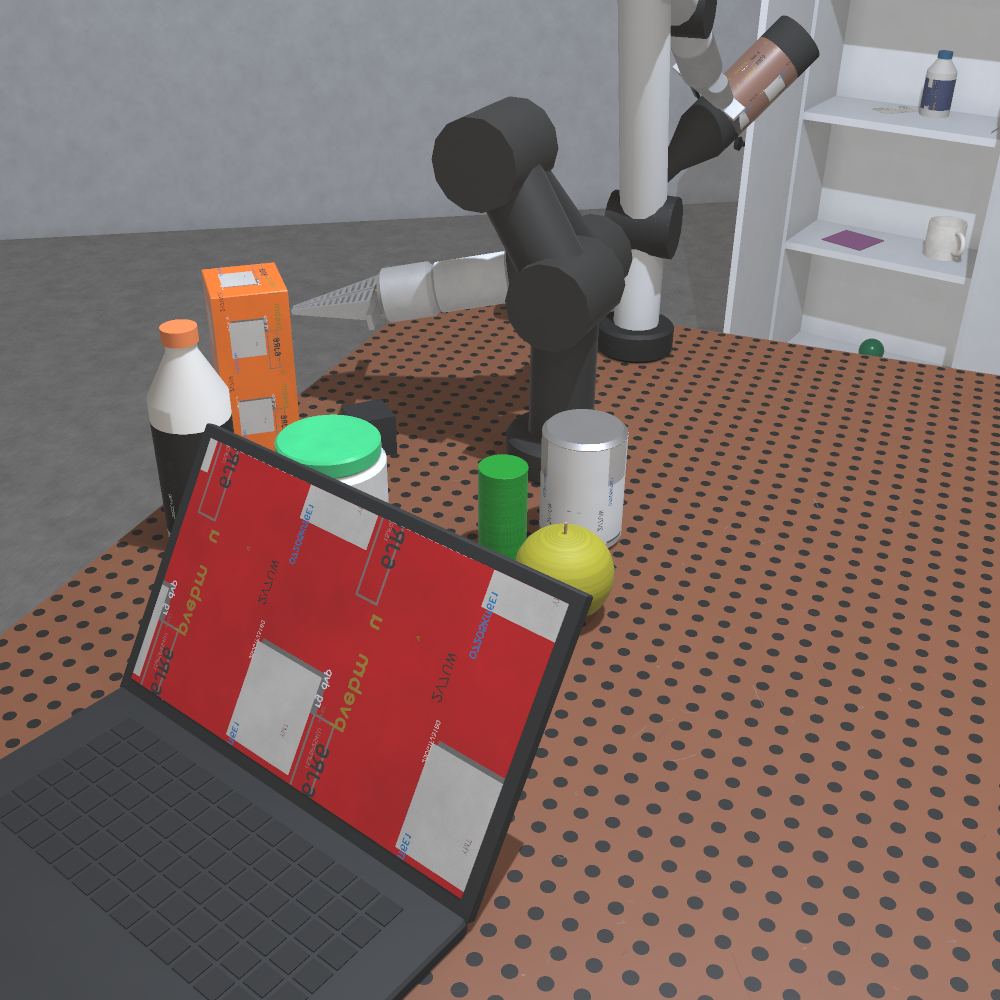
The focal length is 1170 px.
The offset in depth of the box near (253, 347) relative to the laptop near (284, 754) is 288 millimetres.
The offset in depth of the point at (99, 446) relative to the can near (584, 472) is 1493 millimetres.
The offset in depth of the point at (721, 239) relative to the point at (297, 430) is 2754 millimetres.
The offset in depth of the point at (265, 273) relative to the point at (407, 636) is 349 millimetres.
The offset in depth of the point at (510, 355) relative to the point at (192, 433) is 433 millimetres.
